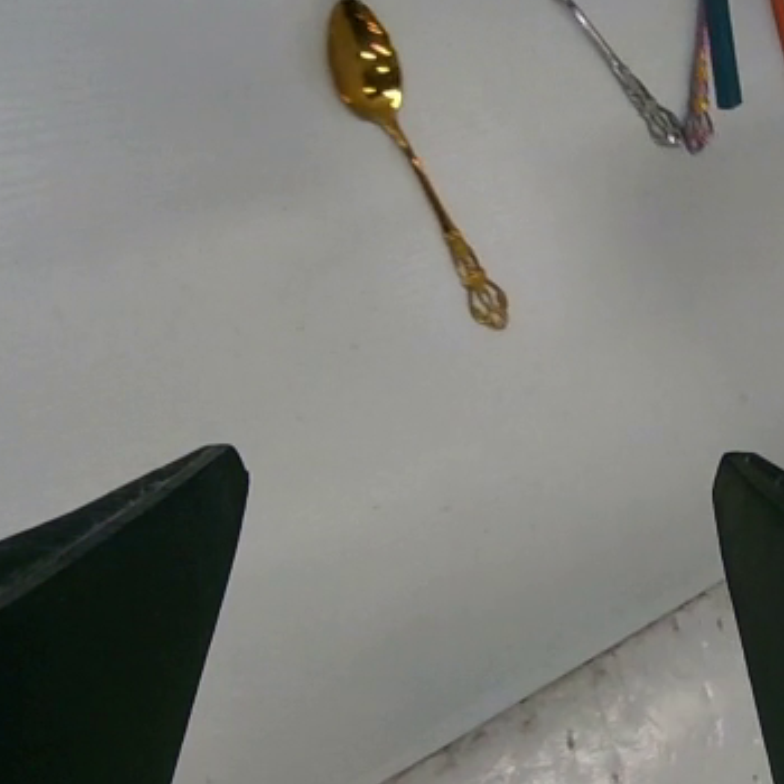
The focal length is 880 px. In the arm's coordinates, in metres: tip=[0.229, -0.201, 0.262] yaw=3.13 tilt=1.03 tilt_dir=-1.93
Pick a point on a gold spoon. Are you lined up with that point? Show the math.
Gold spoon: at (357, 45)
Where the gripper would land, going straight down: (204, 434)
Error right in the picture ≈ 0.053 m
Error up in the picture ≈ 0.167 m
Picture right, in the arm's axes = (cos(yaw), sin(yaw)) = (cos(3.13), sin(3.13)) = (-1.000, 0.012)
Picture up, in the arm's axes = (-sin(yaw), cos(yaw)) = (-0.012, -1.000)
Move = error right × picture right + error up × picture up = 0.053 × (-1.000, 0.012) + 0.167 × (-0.012, -1.000) = (-0.055, -0.166) m
New position = tip + move = (0.229, -0.201) + (-0.055, -0.166) = (0.174, -0.367) m
Distance to move = √((-0.055)² + (-0.166)²) = 0.175 m
Lined up (within 0.02 m)? 0.175 ≥ 0.02, so no
